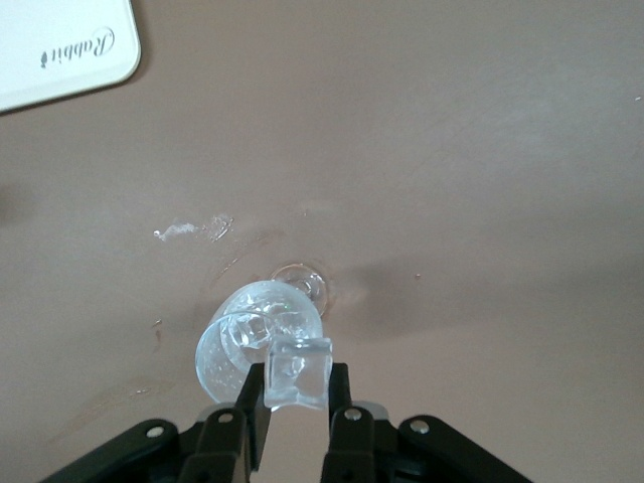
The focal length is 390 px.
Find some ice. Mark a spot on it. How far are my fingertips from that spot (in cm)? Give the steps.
Where the fingertips would meet: at (298, 384), depth ~ 16.4 cm
Ice: at (298, 364), depth ~ 14.8 cm
Ahead = object depth - fingertip depth = 14.8 - 16.4 = -1.6 cm
Right of the fingertips ~ 0.1 cm
Down from the fingertips ~ -1.4 cm
Distance = sqrt(ahead**2 + right**2 + down**2) = sqrt((-1.6)**2 + 0.1**2 + (-1.4)**2) = 2.1 cm
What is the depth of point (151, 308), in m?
0.432
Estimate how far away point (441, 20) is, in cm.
39.0
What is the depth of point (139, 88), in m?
0.417
